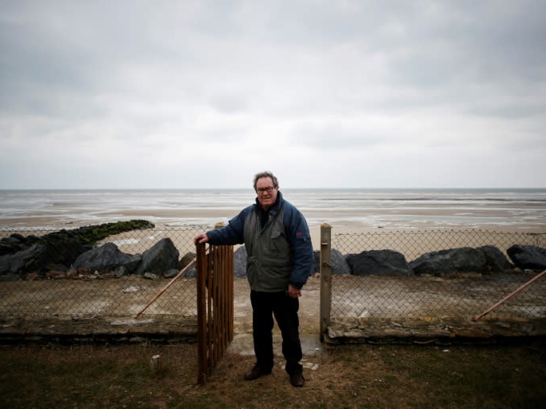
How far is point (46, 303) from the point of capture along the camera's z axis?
6.03 m

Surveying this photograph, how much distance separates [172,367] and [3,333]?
7.86 feet

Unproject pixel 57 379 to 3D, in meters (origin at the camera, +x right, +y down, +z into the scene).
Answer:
(-2.40, 1.95, 3.60)

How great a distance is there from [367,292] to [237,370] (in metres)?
3.85

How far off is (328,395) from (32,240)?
12680 mm

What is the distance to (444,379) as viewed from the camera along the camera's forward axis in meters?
3.61

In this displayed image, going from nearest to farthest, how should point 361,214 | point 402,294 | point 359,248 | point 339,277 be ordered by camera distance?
point 402,294 → point 339,277 → point 359,248 → point 361,214

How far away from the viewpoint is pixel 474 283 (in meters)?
7.33

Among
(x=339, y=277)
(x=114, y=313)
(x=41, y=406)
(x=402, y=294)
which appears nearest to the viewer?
(x=41, y=406)

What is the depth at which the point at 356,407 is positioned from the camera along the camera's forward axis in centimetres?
317

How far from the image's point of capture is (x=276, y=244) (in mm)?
3375

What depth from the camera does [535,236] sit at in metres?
13.9

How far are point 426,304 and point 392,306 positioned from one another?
1.94 feet

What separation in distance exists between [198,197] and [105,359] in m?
67.9

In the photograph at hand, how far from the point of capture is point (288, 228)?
11.0ft

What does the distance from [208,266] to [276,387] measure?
4.84ft

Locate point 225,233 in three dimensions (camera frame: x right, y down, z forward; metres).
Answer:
(-0.53, 0.33, 3.63)

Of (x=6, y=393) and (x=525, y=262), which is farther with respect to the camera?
(x=525, y=262)

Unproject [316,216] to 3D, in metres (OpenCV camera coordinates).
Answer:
(3.50, 0.95, 26.40)

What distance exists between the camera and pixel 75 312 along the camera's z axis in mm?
5632

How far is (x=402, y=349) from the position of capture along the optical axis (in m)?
4.22

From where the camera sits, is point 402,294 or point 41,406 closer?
point 41,406

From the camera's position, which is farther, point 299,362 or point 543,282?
point 543,282
